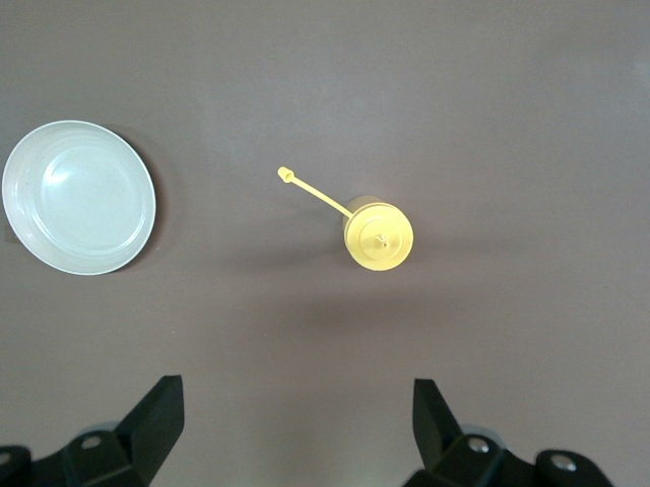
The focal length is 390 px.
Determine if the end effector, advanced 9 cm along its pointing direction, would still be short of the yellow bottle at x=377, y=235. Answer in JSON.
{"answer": true}
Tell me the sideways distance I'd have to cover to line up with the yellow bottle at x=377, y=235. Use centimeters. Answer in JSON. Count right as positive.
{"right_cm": 5.8}
